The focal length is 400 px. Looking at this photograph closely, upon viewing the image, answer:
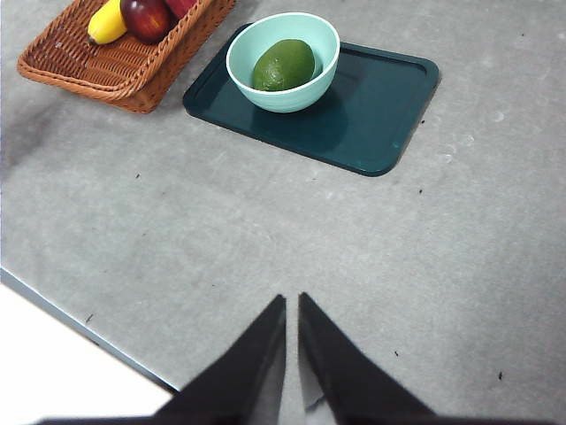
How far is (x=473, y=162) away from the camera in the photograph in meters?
0.384

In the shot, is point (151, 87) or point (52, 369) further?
point (151, 87)

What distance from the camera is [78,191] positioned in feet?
1.462

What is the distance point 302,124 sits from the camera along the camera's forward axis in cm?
43.8

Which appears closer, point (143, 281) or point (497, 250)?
point (497, 250)

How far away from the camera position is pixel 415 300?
0.329 meters

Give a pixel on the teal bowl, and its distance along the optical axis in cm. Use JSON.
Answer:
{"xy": [266, 40], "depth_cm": 44.7}

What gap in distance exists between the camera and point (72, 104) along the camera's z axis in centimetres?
52.1

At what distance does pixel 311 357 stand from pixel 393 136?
35.0 centimetres

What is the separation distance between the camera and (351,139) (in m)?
0.416

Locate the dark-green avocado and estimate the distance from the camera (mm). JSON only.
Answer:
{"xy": [283, 65], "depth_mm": 411}

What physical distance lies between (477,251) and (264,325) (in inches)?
11.52

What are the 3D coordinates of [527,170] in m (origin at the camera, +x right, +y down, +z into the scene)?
(0.219, -0.038, 0.371)

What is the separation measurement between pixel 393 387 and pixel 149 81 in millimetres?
458

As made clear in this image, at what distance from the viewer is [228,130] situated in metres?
0.456

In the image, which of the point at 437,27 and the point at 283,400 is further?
the point at 437,27

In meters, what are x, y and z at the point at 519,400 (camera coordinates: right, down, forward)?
(0.163, 0.135, 0.284)

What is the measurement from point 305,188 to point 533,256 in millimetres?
207

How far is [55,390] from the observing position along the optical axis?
341 millimetres
